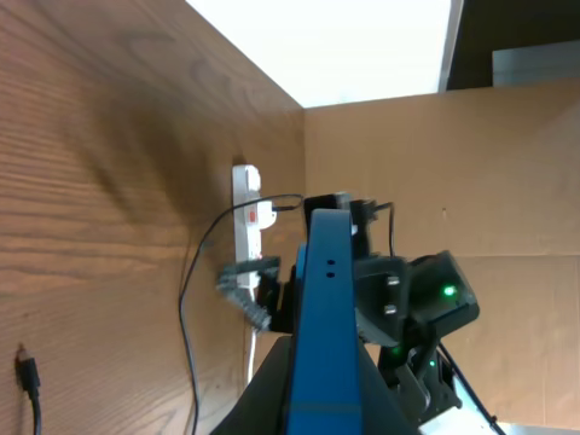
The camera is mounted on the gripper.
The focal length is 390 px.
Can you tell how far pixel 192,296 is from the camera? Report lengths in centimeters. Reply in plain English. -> It's about 54.0 centimetres away.
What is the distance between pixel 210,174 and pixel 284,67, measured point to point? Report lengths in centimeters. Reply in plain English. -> ~33.1 centimetres
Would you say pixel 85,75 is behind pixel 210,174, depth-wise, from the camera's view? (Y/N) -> N
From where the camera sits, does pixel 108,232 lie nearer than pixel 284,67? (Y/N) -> Y
